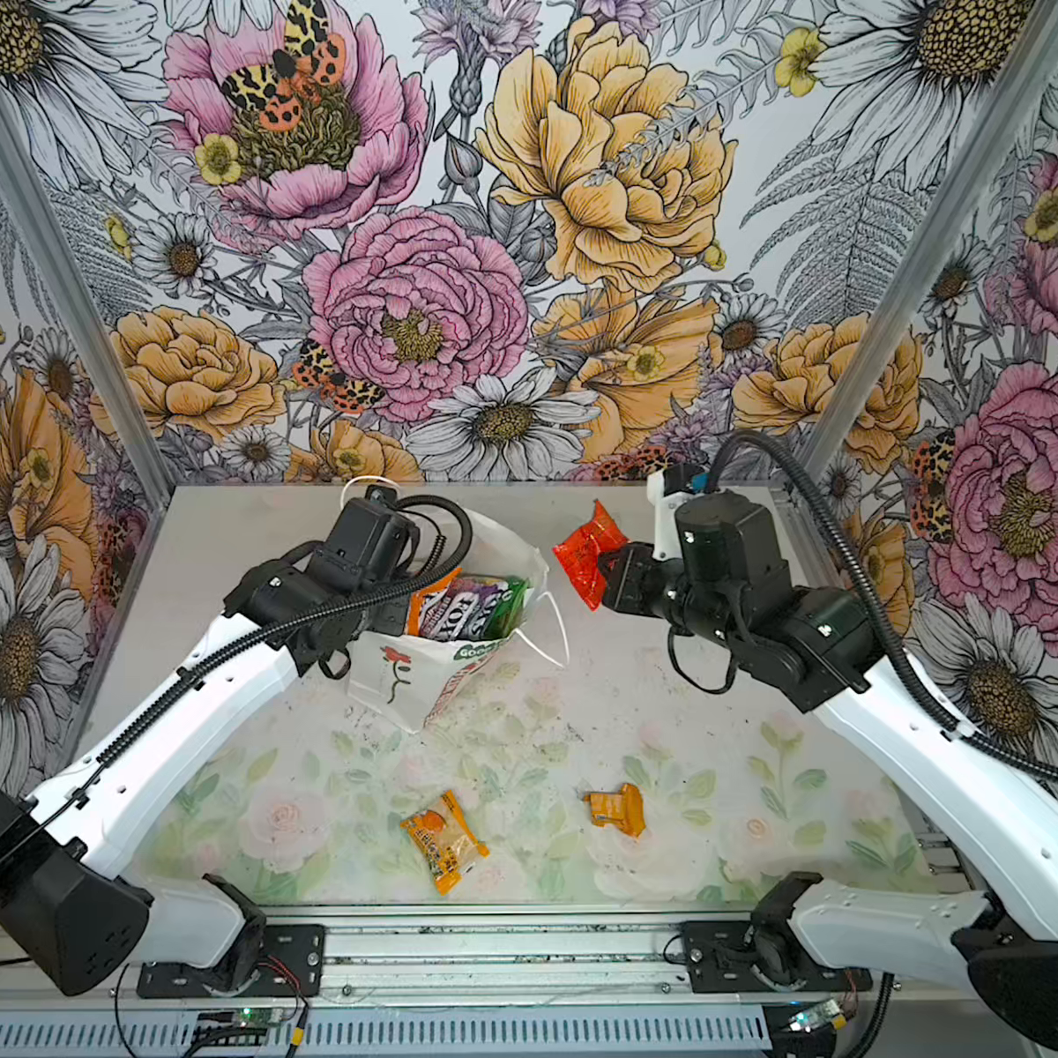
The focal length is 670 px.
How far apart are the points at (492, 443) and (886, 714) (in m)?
0.837
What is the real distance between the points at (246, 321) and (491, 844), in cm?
81.1
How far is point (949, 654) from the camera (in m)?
0.920
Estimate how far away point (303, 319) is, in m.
1.008
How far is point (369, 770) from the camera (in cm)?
89.8
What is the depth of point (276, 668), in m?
0.484
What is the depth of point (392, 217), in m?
0.898
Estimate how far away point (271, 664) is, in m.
0.481
